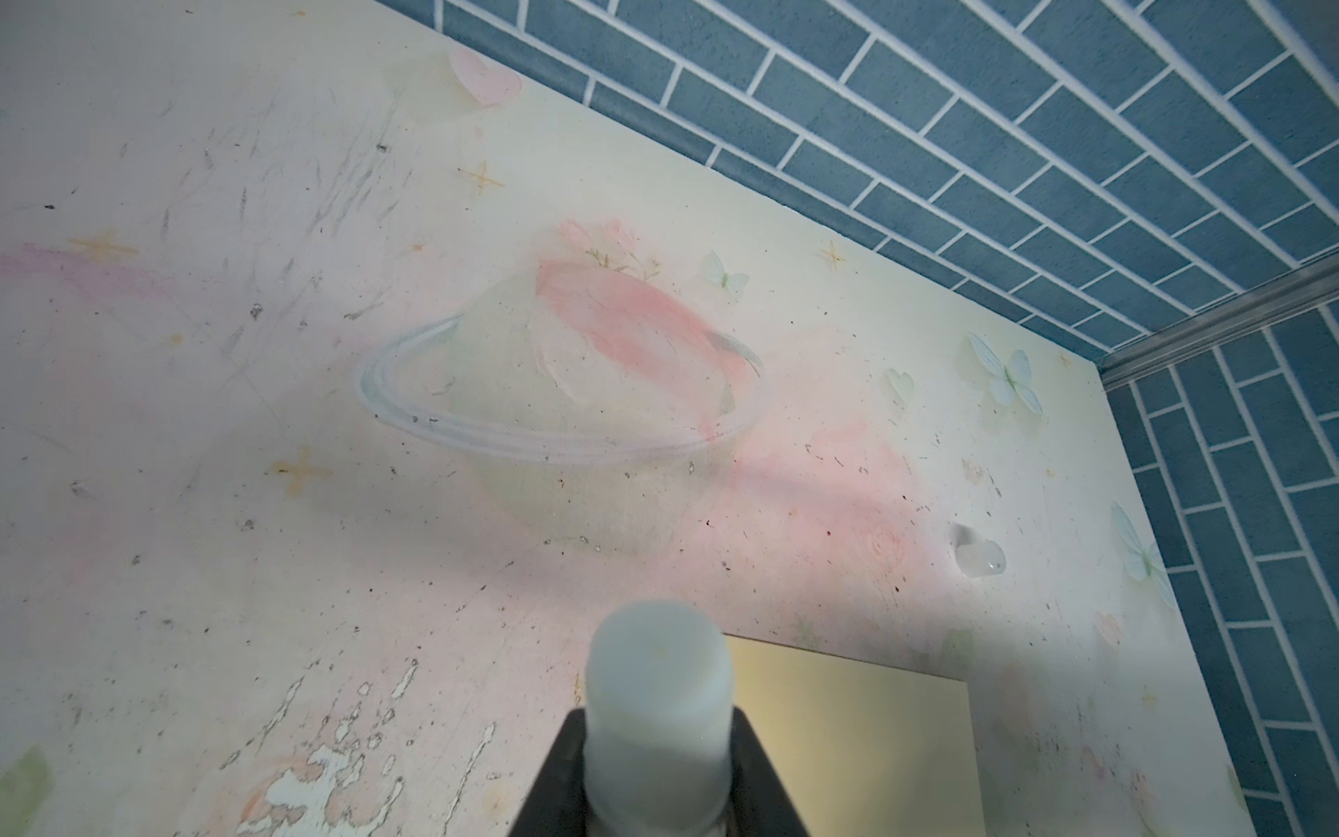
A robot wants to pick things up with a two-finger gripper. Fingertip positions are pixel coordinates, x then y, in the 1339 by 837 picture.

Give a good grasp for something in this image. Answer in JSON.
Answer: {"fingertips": [[963, 531], [983, 591]]}

